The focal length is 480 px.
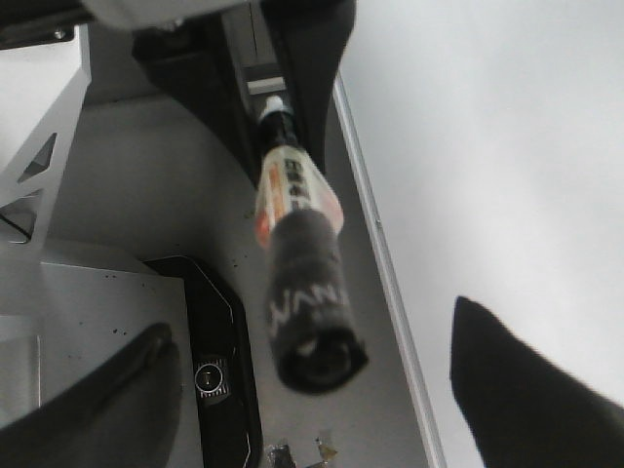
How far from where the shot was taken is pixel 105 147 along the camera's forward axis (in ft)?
3.928

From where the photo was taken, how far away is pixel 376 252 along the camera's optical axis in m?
0.438

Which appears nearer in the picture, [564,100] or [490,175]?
[564,100]

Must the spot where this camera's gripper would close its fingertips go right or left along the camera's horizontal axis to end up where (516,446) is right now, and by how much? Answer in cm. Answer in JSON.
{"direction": "right", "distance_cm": 3.3}

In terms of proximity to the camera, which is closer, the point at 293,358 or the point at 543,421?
the point at 543,421

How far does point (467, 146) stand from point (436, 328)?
0.474 ft

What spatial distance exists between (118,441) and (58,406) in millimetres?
12

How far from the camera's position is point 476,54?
35.5 cm

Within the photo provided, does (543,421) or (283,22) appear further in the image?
(283,22)

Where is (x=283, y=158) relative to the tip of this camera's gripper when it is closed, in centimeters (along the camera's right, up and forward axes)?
(-1.2, 5.4, 4.5)

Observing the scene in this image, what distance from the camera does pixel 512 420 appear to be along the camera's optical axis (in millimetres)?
86

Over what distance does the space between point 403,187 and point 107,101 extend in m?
1.045

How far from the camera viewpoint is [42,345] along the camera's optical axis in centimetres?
51.5

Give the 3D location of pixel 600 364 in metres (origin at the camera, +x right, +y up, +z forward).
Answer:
(0.170, -0.082, 0.282)

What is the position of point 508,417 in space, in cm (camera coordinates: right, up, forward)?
(3.6, -3.5, 8.7)

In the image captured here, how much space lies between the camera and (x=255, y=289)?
1089 mm

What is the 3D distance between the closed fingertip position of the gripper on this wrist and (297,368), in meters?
0.017

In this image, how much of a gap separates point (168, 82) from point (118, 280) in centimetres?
60.3

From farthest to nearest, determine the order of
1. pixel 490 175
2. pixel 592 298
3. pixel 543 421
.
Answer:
pixel 490 175 > pixel 592 298 > pixel 543 421

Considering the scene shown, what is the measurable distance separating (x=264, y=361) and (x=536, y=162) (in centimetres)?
83.6

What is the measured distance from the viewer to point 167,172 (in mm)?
1178

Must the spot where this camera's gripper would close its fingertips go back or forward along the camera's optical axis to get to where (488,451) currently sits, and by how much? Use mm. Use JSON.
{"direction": "back", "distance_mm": 21}

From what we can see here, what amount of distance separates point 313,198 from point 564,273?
0.227 metres

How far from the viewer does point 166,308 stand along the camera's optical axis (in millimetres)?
805

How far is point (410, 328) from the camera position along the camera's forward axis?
0.407 metres

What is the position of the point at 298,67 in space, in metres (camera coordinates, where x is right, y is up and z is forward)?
(-0.003, 0.047, 0.146)

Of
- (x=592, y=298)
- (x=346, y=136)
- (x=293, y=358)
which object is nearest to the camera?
(x=293, y=358)
